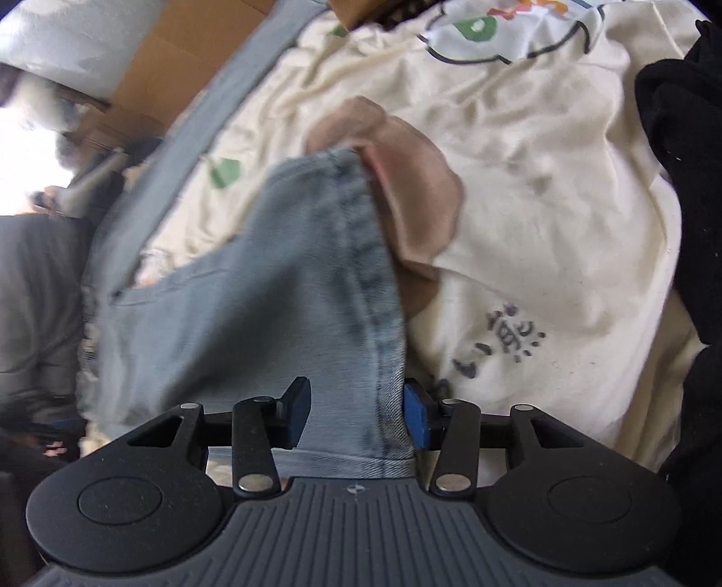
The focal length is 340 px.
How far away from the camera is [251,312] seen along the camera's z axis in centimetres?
17.2

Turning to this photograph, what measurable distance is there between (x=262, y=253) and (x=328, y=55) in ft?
0.808

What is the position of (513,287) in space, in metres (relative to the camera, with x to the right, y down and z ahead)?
(0.068, -0.010, 0.141)

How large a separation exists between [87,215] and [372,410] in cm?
104.8

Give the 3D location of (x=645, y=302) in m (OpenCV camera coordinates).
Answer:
(0.116, -0.003, 0.101)

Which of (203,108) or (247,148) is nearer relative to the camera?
(247,148)

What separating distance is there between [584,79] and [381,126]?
0.137m

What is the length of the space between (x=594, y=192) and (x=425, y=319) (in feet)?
0.349

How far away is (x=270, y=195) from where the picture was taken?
0.557 ft

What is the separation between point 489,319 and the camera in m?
0.147

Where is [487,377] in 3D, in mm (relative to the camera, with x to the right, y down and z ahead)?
(57, 31, 144)

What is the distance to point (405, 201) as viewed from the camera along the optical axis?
17.7 cm

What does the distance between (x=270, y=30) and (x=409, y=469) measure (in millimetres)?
625

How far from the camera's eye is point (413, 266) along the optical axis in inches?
6.54

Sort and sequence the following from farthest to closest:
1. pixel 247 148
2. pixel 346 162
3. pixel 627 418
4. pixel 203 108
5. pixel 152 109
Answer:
1. pixel 152 109
2. pixel 203 108
3. pixel 247 148
4. pixel 346 162
5. pixel 627 418

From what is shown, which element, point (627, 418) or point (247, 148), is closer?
point (627, 418)

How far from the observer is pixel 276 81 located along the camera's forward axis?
1.113 feet

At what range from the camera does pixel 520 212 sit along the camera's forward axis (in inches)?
5.72

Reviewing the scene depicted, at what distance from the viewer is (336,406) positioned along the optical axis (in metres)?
0.149

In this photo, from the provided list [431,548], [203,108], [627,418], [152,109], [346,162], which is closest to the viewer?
[431,548]

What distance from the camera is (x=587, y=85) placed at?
12.0cm

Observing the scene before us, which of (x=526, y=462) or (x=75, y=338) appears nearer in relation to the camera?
(x=526, y=462)

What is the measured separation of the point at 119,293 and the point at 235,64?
48.4cm
